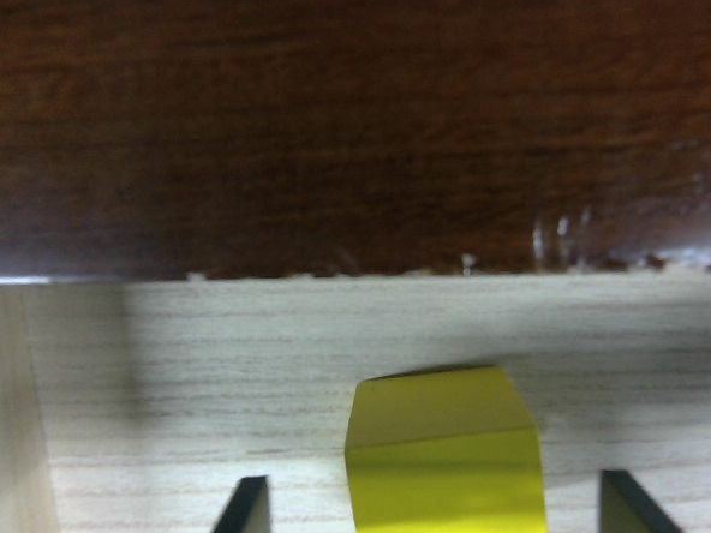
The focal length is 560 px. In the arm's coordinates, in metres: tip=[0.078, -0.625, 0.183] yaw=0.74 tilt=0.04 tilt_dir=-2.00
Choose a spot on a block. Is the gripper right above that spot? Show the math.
Block: pixel (444, 479)
Where the gripper would land: (430, 486)
Gap right in the image ≈ 0.003 m
Gap up in the image ≈ 0.016 m
Image right, in the arm's axes = (cos(yaw), sin(yaw)) = (cos(0.74), sin(0.74)) = (0.738, 0.674)
Image up, in the arm's axes = (-sin(yaw), cos(yaw)) = (-0.674, 0.738)
Move = gap right × image right + gap up × image up = 0.003 × (0.738, 0.674) + 0.016 × (-0.674, 0.738) = (-0.009, 0.014) m
Goal = tip + move = (0.078, -0.625) + (-0.009, 0.014) = (0.069, -0.611) m
Length of the move = √((-0.009)² + 0.014²) = 0.017 m
Lined up (within 0.02 m)? 0.017 < 0.02, so yes
